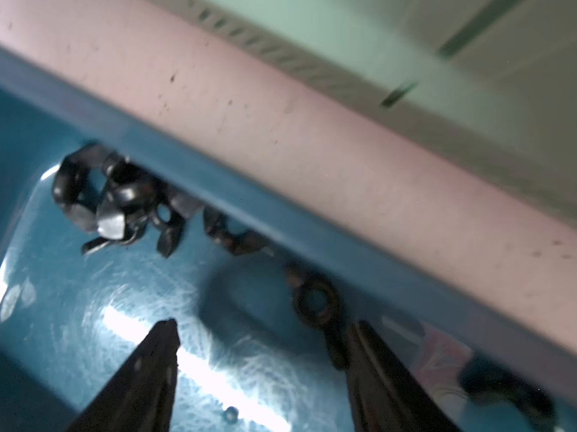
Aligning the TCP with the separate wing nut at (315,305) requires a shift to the right.
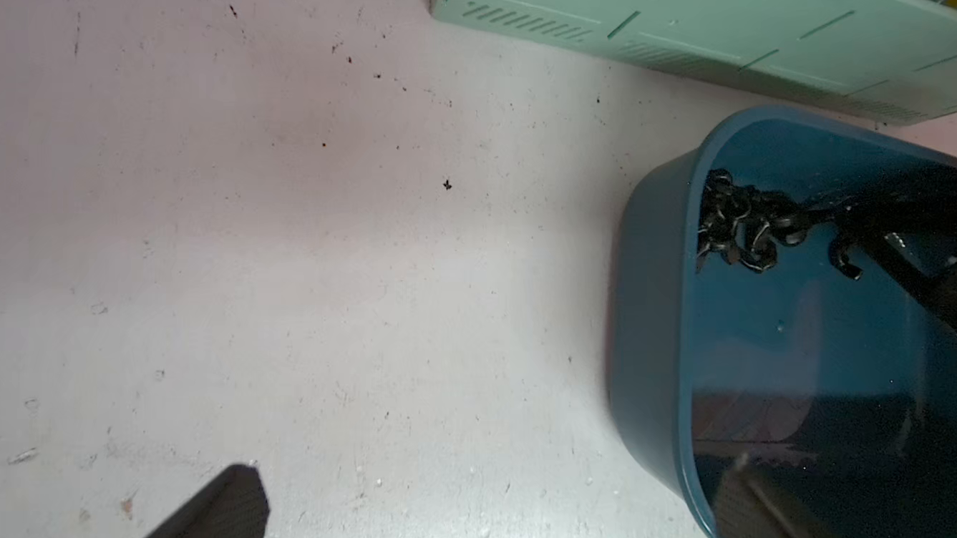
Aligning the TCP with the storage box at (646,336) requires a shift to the right.
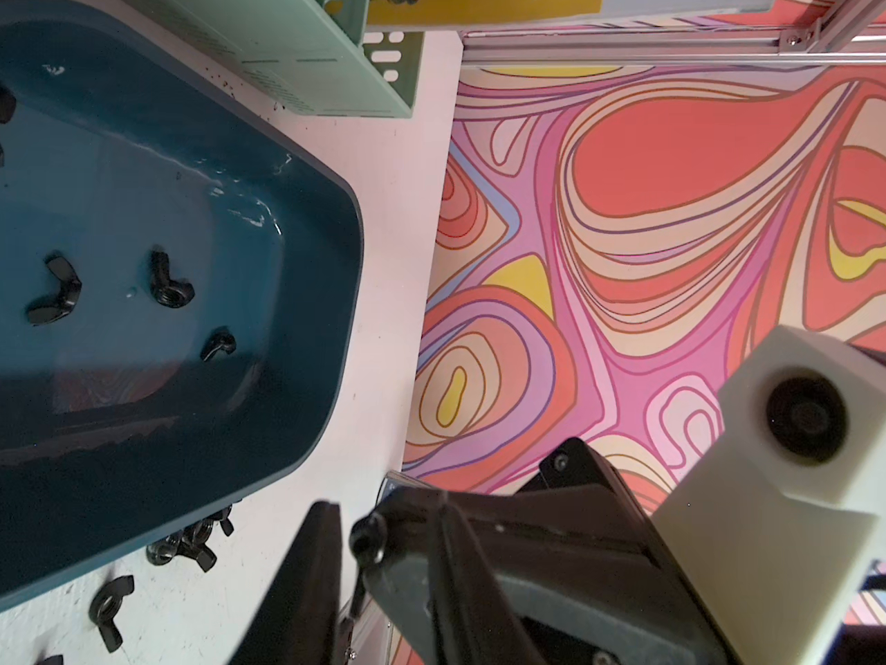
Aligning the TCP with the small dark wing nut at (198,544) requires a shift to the left.
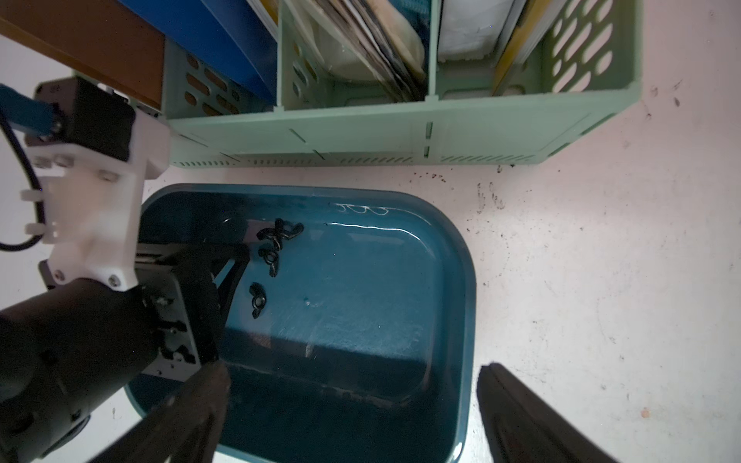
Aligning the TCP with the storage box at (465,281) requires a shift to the right.
